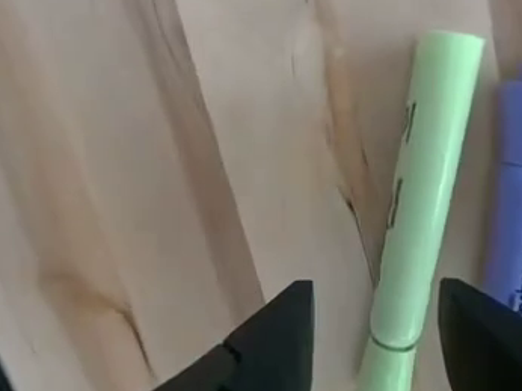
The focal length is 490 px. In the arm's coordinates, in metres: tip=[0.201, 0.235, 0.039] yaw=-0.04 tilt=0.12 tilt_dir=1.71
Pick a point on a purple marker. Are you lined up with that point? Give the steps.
Purple marker: pixel (521, 190)
Going straight down, the gripper lands at: (368, 235)
Error right in the picture ≈ 0.043 m
Error up in the picture ≈ 0.017 m
Picture right, in the arm's axes = (cos(yaw), sin(yaw)) = (cos(-0.04), sin(-0.04)) = (0.999, -0.040)
Picture up, in the arm's axes = (-sin(yaw), cos(yaw)) = (0.040, 0.999)
Move = error right · picture right + error up · picture up = 0.043 · (0.999, -0.040) + 0.017 · (0.040, 0.999) = (0.044, 0.015) m
Target = tip + move = (0.201, 0.235) + (0.044, 0.015) = (0.245, 0.250) m
Distance to move = √(0.044² + 0.015²) = 0.046 m
Lined up (within 0.02 m)? 0.046 ≥ 0.02, so no
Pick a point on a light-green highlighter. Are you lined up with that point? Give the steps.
Light-green highlighter: pixel (414, 222)
Going straight down, the gripper lands at: (368, 235)
Error right in the picture ≈ 0.013 m
Error up in the picture ≈ 0.007 m
Picture right, in the arm's axes = (cos(yaw), sin(yaw)) = (cos(-0.04), sin(-0.04)) = (0.999, -0.040)
Picture up, in the arm's axes = (-sin(yaw), cos(yaw)) = (0.040, 0.999)
Move = error right · picture right + error up · picture up = 0.013 · (0.999, -0.040) + 0.007 · (0.040, 0.999) = (0.013, 0.006) m
Target = tip + move = (0.201, 0.235) + (0.013, 0.006) = (0.214, 0.241) m
Distance to move = √(0.013² + 0.006²) = 0.014 m
Lined up (within 0.02 m)? 0.014 < 0.02, so yes
